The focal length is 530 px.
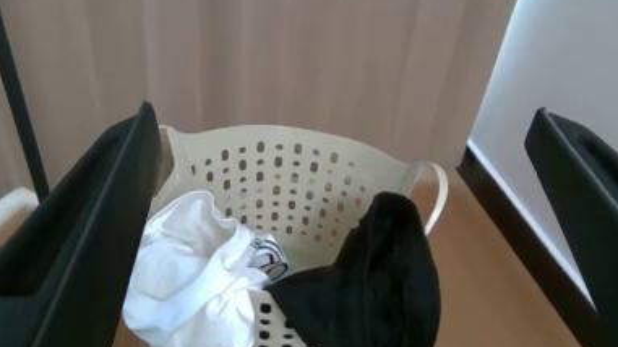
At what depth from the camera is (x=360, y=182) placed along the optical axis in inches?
37.69

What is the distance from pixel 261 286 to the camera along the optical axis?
676 millimetres

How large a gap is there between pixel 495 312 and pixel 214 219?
2.171 feet

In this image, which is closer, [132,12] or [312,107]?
[132,12]

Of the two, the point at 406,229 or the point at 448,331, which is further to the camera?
the point at 448,331

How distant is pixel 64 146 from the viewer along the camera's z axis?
3.520ft

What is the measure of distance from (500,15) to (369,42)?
0.286 meters

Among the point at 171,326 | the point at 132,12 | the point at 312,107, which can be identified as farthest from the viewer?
the point at 312,107

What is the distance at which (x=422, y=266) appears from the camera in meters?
0.663

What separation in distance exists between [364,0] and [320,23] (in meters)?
0.097

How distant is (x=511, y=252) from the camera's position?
1.222m

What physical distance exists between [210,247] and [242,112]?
0.450m

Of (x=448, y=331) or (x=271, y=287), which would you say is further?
(x=448, y=331)

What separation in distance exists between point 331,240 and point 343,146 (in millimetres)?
218

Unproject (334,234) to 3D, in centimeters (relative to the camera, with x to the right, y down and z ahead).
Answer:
(5.3, 12.0, 105.1)

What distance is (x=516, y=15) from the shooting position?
112.8 cm

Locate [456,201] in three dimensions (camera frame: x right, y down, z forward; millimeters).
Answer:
(375, 71, 1339)

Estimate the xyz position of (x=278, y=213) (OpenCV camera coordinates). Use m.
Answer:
(-0.060, 0.079, 1.064)

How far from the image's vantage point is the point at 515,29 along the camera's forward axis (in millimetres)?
1140

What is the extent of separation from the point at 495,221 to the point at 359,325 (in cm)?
77.7

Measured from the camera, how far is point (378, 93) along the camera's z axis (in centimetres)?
119.2

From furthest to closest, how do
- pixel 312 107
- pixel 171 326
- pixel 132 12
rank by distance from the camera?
1. pixel 312 107
2. pixel 132 12
3. pixel 171 326

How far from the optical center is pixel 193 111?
1123 millimetres
